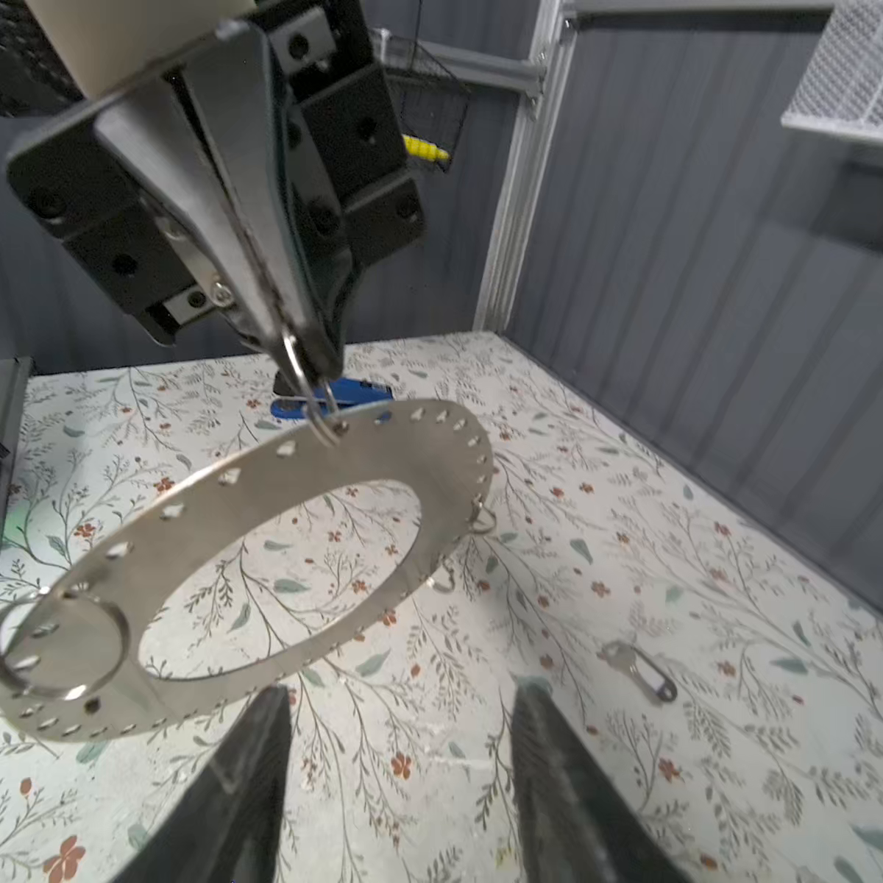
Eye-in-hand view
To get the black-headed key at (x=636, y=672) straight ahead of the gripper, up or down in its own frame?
down
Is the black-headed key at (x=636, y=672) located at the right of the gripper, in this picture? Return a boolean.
true
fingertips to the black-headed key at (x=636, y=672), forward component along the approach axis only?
20.3 cm
